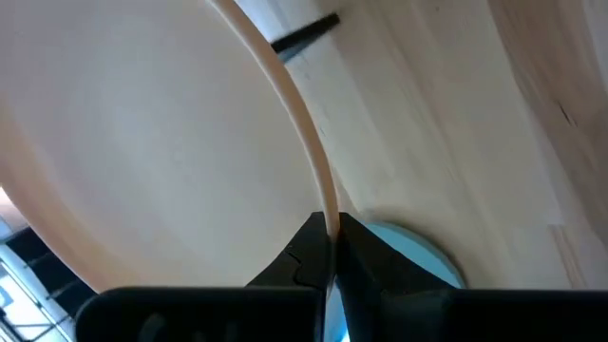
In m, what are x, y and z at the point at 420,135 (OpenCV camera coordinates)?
(0.112, -0.037, 0.301)

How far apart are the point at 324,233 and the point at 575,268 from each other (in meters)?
0.300

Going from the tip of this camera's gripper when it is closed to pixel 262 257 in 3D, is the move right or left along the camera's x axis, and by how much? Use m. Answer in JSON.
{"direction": "left", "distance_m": 0.028}

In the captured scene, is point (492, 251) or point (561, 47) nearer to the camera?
point (561, 47)

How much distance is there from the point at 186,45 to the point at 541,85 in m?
0.238

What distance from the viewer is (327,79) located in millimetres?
341

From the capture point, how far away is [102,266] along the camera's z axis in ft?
0.575

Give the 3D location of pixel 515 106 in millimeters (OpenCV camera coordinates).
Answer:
(161, -51, 234)

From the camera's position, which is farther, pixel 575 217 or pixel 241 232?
pixel 575 217

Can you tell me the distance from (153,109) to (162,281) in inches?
3.85

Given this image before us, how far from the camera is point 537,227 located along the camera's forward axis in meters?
0.271

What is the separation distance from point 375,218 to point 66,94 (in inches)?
13.84

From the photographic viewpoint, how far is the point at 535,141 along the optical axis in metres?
0.237

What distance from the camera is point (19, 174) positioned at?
0.159 metres

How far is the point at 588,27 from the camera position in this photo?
18.7cm

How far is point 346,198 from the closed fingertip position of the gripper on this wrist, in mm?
321

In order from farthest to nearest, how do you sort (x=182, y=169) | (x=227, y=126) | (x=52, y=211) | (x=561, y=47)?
(x=561, y=47), (x=52, y=211), (x=182, y=169), (x=227, y=126)

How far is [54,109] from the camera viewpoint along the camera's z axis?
0.140m

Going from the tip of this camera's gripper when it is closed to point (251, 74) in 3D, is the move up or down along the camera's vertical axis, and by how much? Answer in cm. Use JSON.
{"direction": "up", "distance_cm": 4.9}

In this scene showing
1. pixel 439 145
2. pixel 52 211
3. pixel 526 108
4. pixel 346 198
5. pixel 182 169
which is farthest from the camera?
pixel 346 198

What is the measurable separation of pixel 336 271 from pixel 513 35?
0.722ft

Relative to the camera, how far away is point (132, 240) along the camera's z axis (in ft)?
0.550

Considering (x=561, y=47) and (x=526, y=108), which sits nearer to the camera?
(x=561, y=47)

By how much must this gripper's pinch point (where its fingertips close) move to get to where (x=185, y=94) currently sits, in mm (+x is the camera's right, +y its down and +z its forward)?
(-54, -48, 2)

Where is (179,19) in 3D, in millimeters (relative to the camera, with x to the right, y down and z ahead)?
(-39, -47, 94)

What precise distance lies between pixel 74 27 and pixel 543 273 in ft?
1.270

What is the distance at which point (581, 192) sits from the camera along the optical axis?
0.234 metres
